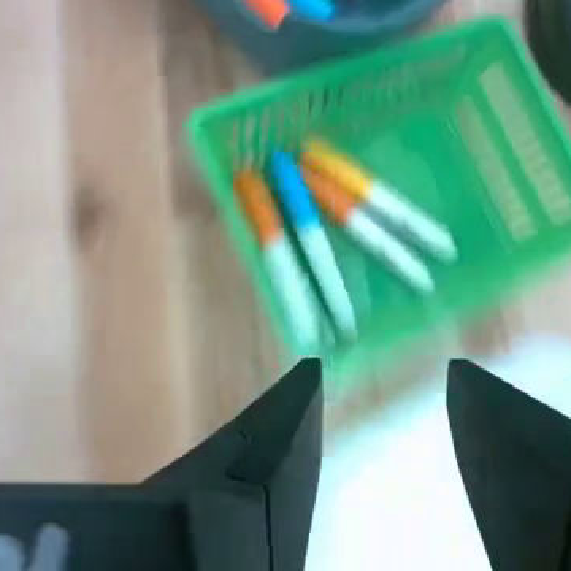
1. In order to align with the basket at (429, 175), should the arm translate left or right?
right
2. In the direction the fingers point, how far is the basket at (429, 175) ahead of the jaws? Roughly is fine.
17 cm
